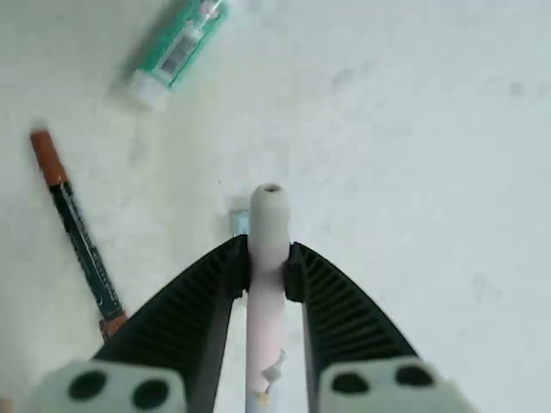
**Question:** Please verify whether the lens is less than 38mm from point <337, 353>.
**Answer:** no

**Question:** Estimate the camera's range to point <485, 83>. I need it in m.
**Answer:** approximately 0.283m

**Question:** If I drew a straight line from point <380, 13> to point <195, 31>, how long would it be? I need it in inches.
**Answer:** approximately 4.7in

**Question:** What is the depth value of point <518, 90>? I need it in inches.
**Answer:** approximately 11.6in

